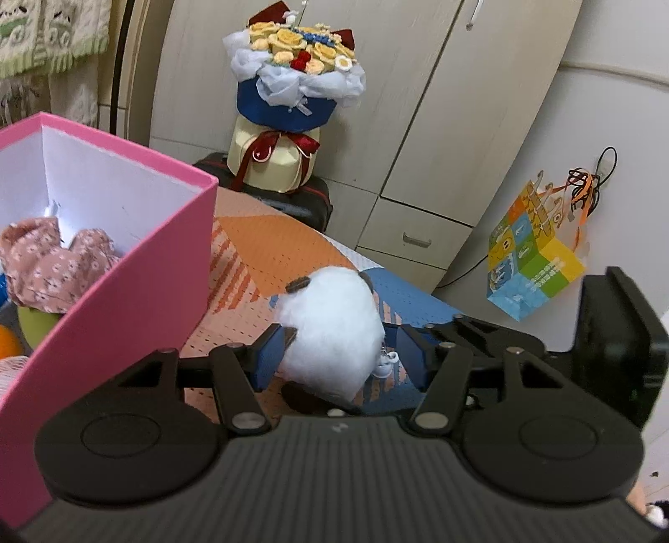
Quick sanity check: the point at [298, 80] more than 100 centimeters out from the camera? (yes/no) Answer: no
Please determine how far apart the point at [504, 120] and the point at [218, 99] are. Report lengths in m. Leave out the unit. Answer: 0.767
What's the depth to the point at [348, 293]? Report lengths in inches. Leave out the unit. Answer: 7.2
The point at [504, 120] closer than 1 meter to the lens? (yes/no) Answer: yes
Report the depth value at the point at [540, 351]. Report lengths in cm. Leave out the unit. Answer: 15.2
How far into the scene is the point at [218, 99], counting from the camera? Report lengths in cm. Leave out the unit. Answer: 68.7
